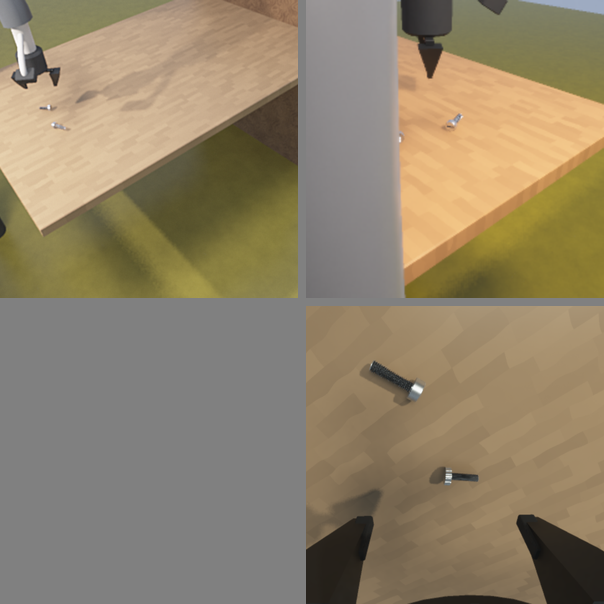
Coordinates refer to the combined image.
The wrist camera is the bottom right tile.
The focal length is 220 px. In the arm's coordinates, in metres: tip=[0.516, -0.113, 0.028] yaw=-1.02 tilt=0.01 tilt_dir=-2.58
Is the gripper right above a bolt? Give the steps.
Bolt: pixel (411, 387)
Going straight down, the gripper lands at: (434, 427)
Gap right in the picture ~ -0.020 m
Gap up in the picture ~ 0.042 m
Picture right, in the arm's axes = (cos(yaw), sin(yaw)) = (cos(-1.02), sin(-1.02)) = (0.523, -0.852)
Picture up, in the arm's axes = (-sin(yaw), cos(yaw)) = (0.852, 0.523)
Move = gap right * picture right + gap up * picture up = -0.020 * (0.523, -0.852) + 0.042 * (0.852, 0.523) = (0.025, 0.039) m
New position = tip + move = (0.516, -0.113) + (0.025, 0.039) = (0.541, -0.074) m
Length of the move = sqrt(0.025**2 + 0.039**2) = 0.046 m
Lined up (within 0.02 m)? 0.046 >= 0.02, so no
